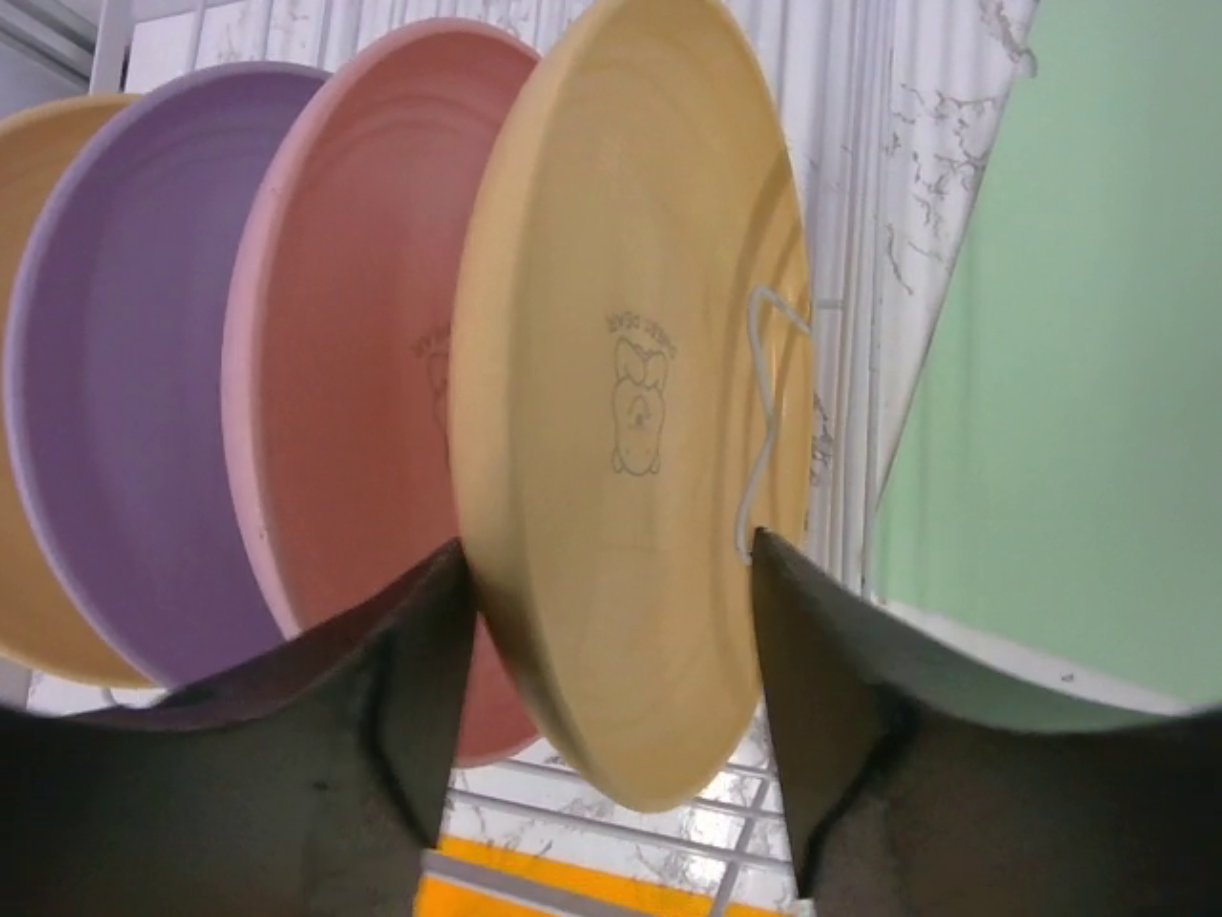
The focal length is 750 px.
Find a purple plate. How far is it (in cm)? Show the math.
Pixel: (121, 295)
Opposite edges: (130, 662), (175, 81)
Size in the image = √((175 − 130)² + (662 − 81)²) = 583 px
Physical size ≈ 14.6 cm
Distance from the camera = focal length × physical size / size in the image = 750 × 14.6 / 583 = 18.8 cm
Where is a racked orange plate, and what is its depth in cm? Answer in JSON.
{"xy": [638, 199], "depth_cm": 18.4}
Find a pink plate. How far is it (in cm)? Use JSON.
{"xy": [340, 297], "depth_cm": 15.8}
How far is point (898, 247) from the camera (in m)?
0.292
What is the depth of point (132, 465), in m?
0.192
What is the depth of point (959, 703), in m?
0.067
